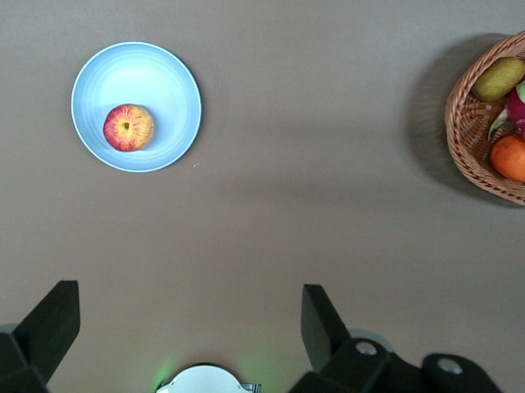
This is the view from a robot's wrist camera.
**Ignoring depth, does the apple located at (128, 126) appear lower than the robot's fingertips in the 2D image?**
No.

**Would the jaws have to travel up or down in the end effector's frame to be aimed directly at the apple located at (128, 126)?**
To aim directly at the apple located at (128, 126), the end effector must shift, in its own frame, up.

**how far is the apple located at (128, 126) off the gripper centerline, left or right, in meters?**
0.116 meters to the left to line up with the apple located at (128, 126).

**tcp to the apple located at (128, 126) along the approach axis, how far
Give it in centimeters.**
Roughly 39.2 centimeters.

